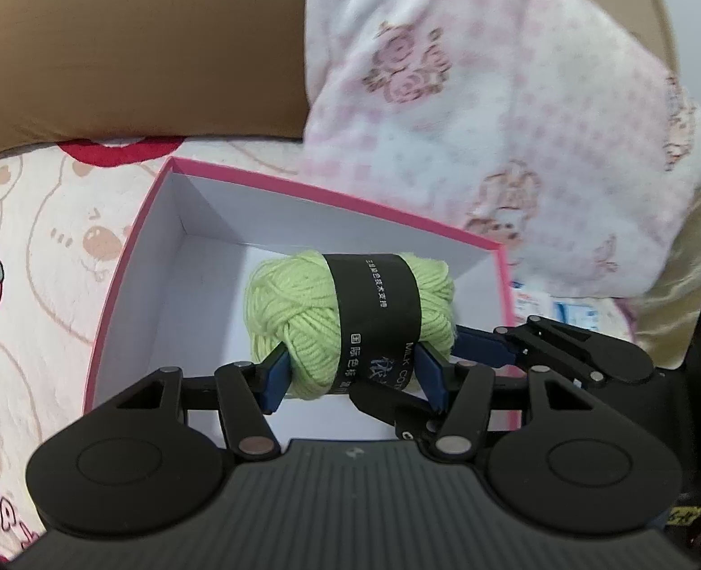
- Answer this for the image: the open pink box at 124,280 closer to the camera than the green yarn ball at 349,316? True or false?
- false
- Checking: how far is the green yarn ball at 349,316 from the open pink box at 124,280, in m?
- 0.146 metres
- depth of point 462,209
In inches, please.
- 11.9 inches
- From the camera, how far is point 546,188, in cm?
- 31.4 centimetres
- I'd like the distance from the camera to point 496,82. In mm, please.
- 236 millimetres
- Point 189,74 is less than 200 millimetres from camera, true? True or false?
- false
